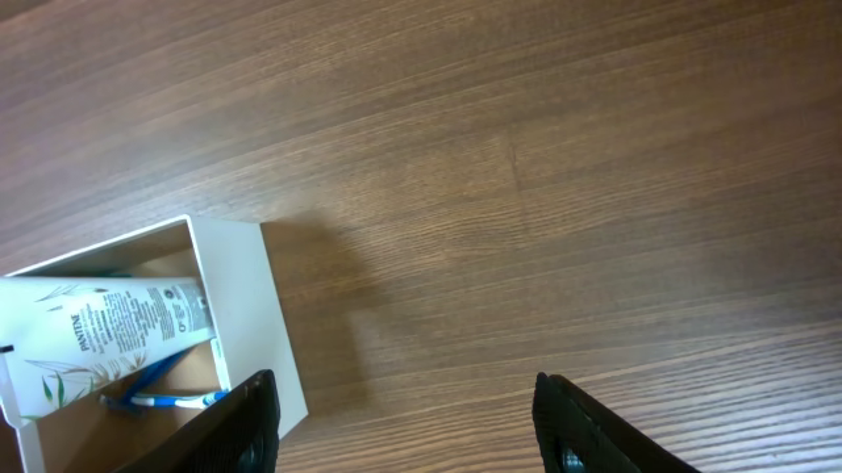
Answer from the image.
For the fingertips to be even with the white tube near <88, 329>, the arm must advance 12.3 cm.
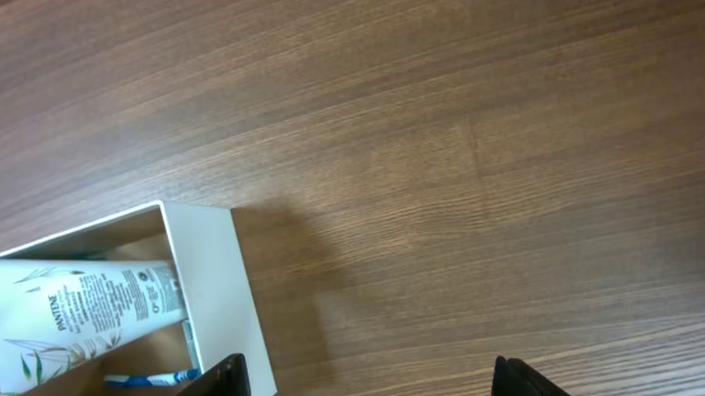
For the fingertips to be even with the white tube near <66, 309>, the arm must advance 12.4 cm.
